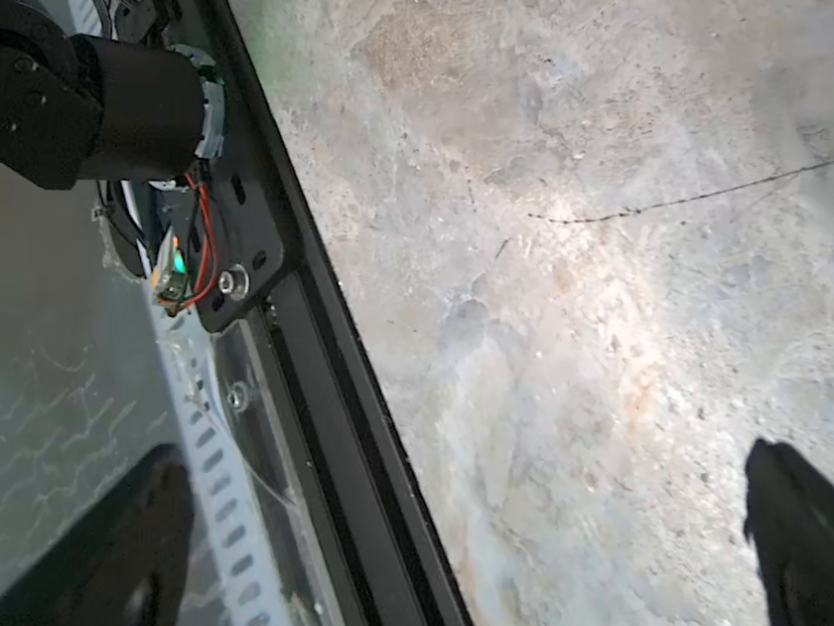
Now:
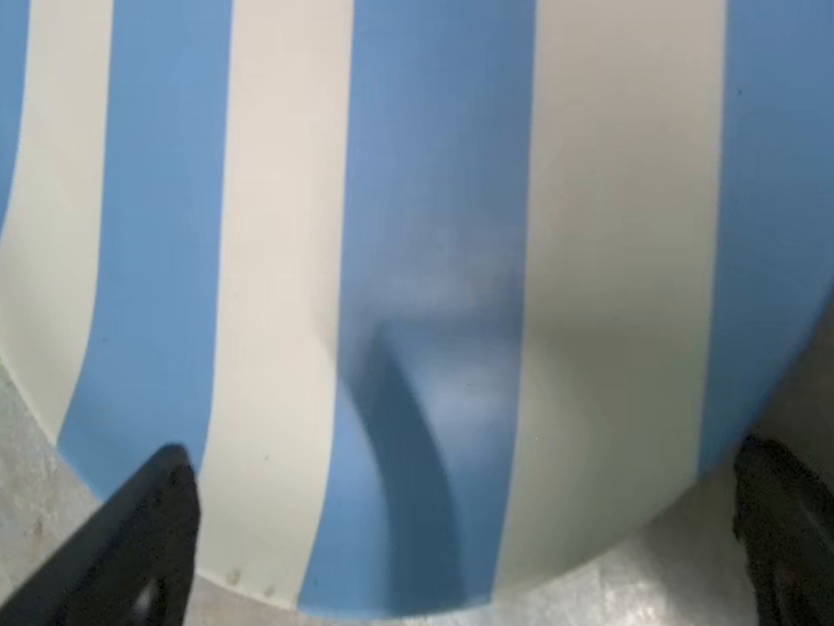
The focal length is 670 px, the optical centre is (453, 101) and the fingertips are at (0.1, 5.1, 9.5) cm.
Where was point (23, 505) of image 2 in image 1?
[334, 102]
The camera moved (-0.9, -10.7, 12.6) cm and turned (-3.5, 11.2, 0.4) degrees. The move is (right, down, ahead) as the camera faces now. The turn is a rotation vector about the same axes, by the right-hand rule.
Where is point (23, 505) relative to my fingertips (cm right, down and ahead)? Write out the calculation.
Match in image 1: (334, 102)
Lens distortion: small
Without the rotation = (334, 102) rotated by (3.5, -11.2, -0.4) degrees = (192, 61)
Parallax in y = 61 − 505 = -444 px
Pixels from centre = 61 − 101 = -40 px
Depth = (focal length × move down − pixels from centre × move ahead) / parallax = (670 × (-10.7) − (-40) × 12.6) / (-444) = (-7169 − (-504)) / (-444) = -6665 / (-444) = 15.0 cm
Right of the camera ≈ -9.7 cm
Down from the camera ≈ 8.5 cm
Offset = (right, down, depth) − fingertips = (-9.7, 8.5, 15.0) − (0.1, 5.1, 9.5) = (-9.8, 3.4, 5.5) cm
Between the fingers? no
